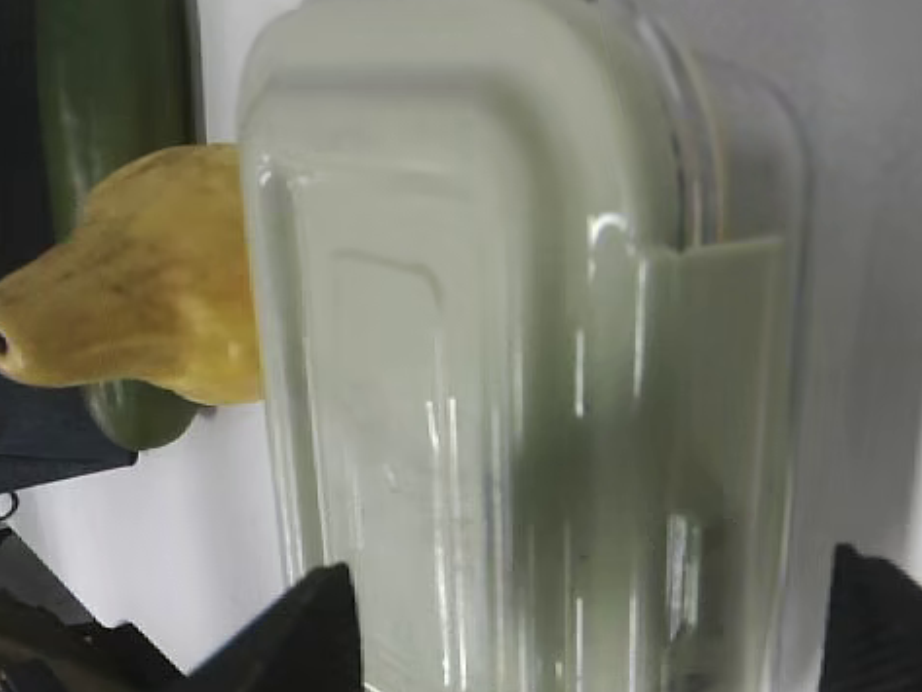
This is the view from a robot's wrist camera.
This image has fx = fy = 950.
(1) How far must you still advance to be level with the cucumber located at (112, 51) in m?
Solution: Roughly 0.225 metres
